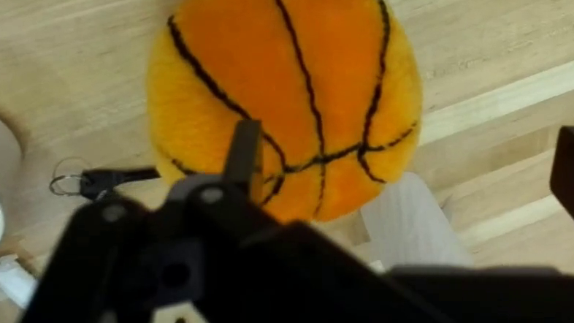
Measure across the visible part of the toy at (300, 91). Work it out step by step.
True size: about 12.4 cm
Endpoints: (148, 91), (421, 91)
Size in pixels = 421 - 148 = 273 px
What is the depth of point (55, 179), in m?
0.324
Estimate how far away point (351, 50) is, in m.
0.229
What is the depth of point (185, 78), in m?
0.224
